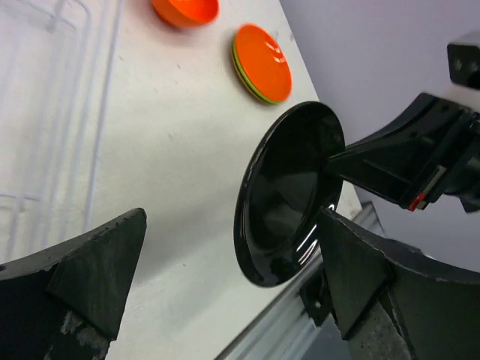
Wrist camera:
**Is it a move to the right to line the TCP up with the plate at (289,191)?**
Yep

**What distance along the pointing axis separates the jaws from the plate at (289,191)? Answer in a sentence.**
Projected onto the approach axis, the distance from the fingertips to the plate at (289,191) comes to 3.0 inches.

